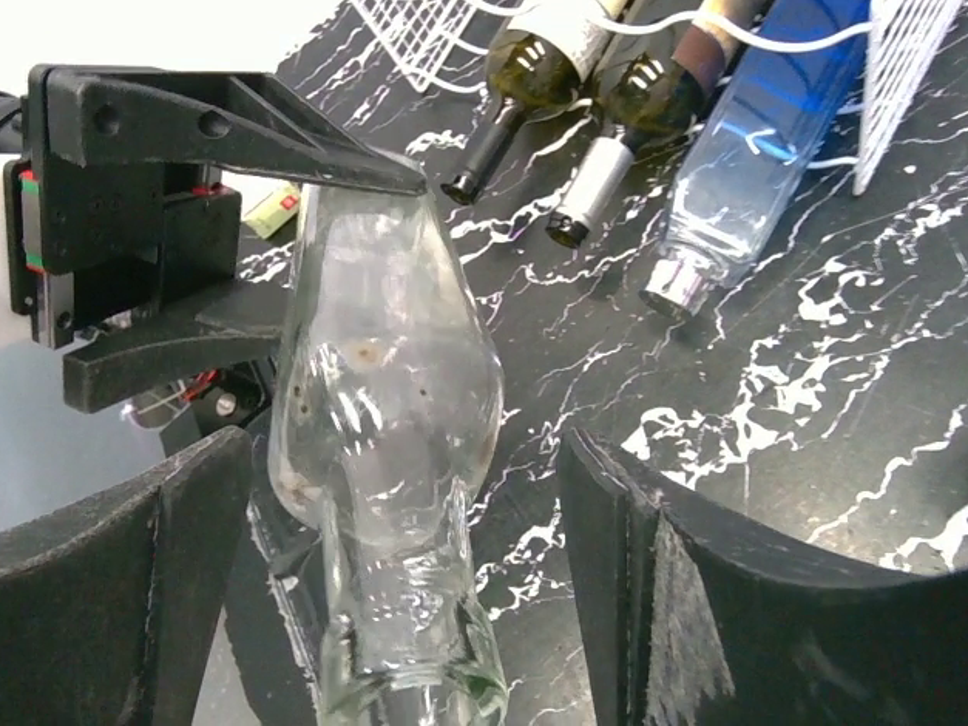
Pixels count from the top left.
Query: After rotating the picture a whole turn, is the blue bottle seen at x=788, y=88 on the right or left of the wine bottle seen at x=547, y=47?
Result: right
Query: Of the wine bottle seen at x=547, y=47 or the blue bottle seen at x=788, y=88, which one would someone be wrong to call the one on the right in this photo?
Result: the wine bottle
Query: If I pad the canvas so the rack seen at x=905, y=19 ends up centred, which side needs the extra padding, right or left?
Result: right
